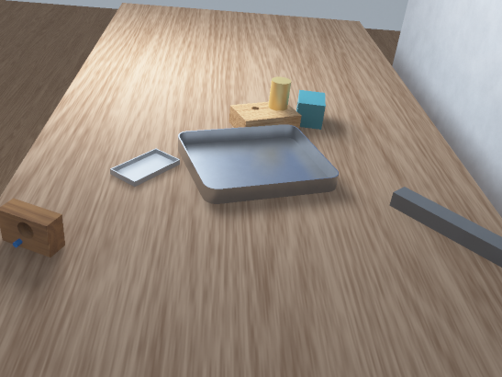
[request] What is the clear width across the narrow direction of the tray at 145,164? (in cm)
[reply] 5.3 centimeters
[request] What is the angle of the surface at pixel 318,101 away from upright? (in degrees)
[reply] 88 deg
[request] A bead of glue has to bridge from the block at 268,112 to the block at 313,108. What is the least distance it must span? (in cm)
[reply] 0.6 centimeters
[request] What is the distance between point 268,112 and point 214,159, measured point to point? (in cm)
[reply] 17.4 centimeters
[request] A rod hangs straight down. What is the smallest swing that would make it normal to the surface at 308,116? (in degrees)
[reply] 90 deg
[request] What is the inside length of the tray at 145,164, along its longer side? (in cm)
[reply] 10.1 centimeters
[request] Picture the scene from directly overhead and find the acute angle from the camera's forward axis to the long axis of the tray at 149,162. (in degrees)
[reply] 33 deg
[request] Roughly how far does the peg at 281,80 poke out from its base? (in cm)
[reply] 5.4 centimeters
